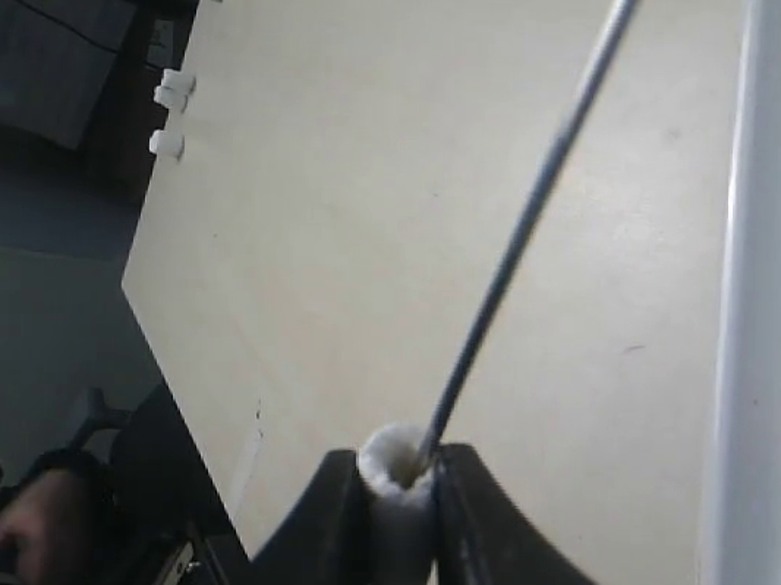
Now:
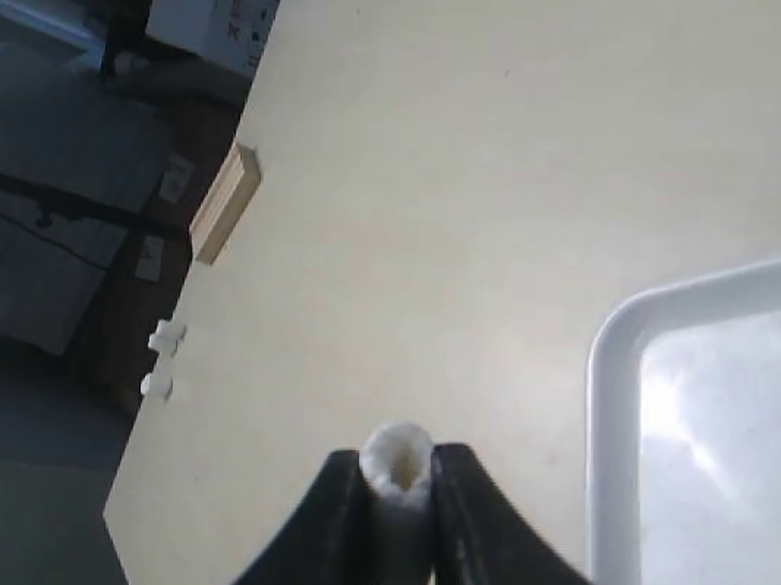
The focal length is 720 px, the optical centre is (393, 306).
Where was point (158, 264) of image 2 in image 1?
[171, 50]
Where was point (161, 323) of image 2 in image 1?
[168, 72]
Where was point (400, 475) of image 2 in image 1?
moved
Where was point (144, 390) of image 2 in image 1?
[153, 149]
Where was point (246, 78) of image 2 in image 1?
out of view
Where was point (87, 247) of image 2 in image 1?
[91, 26]
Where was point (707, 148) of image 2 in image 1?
out of view
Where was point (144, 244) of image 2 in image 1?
[154, 28]
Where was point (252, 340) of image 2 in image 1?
[270, 76]
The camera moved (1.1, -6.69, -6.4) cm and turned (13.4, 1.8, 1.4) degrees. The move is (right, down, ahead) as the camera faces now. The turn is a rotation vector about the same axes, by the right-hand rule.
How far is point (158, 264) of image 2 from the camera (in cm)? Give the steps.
Same point in image 1: (171, 50)
Lens distortion: small
Corrected for the turn = (171, 50) rotated by (-13.4, -1.8, -1.4) degrees = (154, 232)
Shift in y = 232 - 264 = -32 px
Pixels from centre = 232 - 306 = -74 px
Depth = (focal length · move down - pixels from centre · move ahead) / shift = (720 · (-6.69) - (-74) · (-6.4)) / (-32) = (-4816.8 - 473.6) / (-32) = -5290.4 / (-32) = 165.3 cm
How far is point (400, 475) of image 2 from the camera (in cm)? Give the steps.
Same point in image 1: it moved, so can't triangulate
Depth by eye ≈ 11.1 cm
